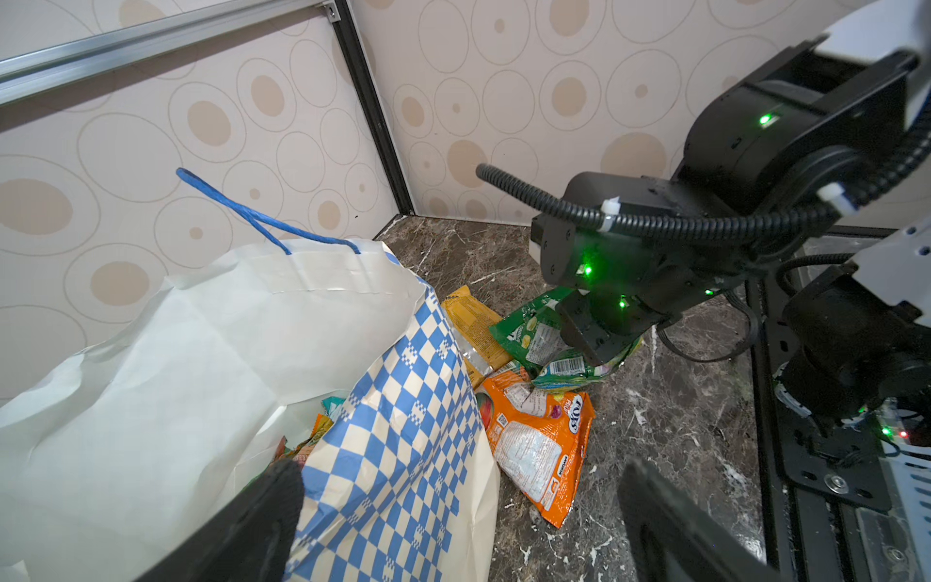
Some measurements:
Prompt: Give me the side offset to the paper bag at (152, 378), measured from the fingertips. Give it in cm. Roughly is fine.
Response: left: 27 cm

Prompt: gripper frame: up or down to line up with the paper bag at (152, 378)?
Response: down

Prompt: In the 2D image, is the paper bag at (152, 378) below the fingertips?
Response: no

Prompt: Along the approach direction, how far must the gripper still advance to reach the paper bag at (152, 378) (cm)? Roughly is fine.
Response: 16 cm

